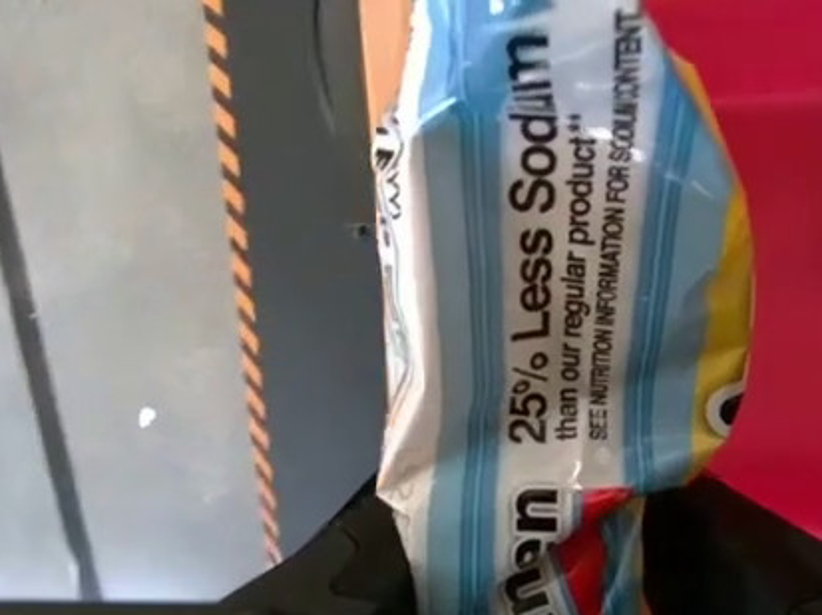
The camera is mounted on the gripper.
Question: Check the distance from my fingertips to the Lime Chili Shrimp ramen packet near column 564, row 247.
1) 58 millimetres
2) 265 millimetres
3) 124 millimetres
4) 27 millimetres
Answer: 1

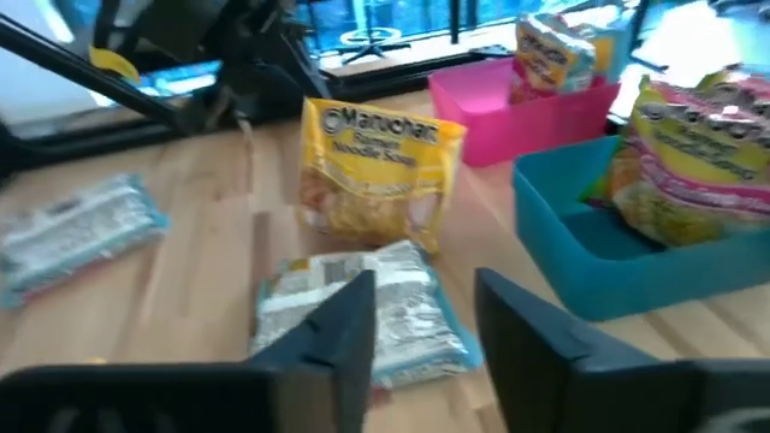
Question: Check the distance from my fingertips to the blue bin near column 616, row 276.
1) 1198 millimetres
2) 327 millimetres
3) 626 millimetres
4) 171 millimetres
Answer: 4

